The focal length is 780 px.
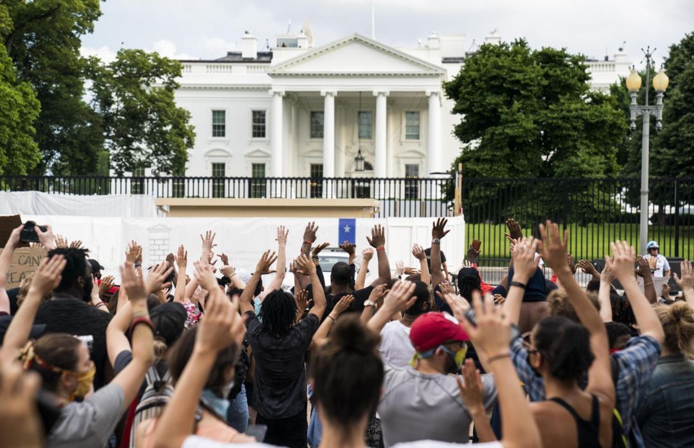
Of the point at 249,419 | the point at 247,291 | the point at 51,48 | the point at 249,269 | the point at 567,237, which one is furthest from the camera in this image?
the point at 51,48

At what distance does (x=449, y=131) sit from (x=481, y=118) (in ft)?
85.3

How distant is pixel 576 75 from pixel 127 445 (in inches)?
1659

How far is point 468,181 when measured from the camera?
21.2 m

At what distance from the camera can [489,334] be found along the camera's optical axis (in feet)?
8.62

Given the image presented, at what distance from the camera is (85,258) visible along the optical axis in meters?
4.63

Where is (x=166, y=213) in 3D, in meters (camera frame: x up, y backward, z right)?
(0.26, -19.19, -4.43)

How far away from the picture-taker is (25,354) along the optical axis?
3.34 meters

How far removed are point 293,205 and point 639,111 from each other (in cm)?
867

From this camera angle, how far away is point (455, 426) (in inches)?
136

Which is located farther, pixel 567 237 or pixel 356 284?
pixel 356 284

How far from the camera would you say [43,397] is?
8.64 feet

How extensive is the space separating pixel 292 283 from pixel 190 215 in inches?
206

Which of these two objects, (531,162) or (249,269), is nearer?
(249,269)

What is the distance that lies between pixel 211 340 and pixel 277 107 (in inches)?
2321

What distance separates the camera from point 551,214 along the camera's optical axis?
26.8m

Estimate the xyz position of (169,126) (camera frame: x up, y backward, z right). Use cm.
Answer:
(562, -4481, -1020)

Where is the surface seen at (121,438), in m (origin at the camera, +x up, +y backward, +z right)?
(-1.14, -4.16, -1.20)

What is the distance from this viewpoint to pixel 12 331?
3.39 m

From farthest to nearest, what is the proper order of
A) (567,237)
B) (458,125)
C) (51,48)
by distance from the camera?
(458,125) → (51,48) → (567,237)

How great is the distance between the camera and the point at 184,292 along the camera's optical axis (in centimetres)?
586

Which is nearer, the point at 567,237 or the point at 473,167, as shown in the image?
the point at 567,237

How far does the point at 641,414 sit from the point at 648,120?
16.5 meters
